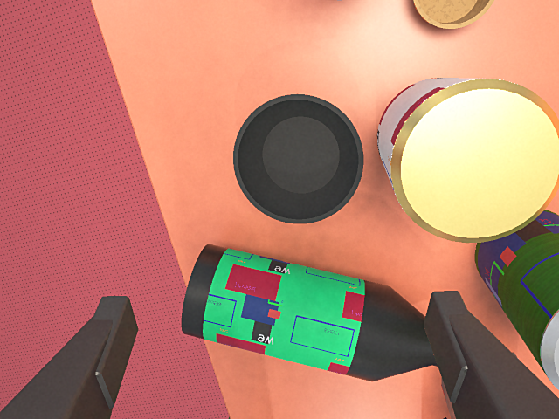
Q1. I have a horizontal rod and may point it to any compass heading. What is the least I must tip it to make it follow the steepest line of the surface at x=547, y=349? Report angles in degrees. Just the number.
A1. 45

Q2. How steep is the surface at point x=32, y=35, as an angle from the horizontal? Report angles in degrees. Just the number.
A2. 0

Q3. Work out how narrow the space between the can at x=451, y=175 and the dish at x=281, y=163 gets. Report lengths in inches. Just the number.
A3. 0.4

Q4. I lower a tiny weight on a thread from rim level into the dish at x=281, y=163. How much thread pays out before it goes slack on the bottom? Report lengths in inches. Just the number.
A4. 0.9

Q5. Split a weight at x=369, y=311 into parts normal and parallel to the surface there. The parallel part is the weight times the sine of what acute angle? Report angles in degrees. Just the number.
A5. 51

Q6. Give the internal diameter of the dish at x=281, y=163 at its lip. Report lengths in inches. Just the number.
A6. 3.1

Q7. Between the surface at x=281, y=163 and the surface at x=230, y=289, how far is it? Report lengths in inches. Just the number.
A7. 3.7

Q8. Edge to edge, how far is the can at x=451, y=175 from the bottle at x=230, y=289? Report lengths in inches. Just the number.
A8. 2.6

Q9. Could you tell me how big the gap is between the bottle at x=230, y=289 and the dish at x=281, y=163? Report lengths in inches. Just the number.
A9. 1.1

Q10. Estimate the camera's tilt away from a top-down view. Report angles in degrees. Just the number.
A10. 19

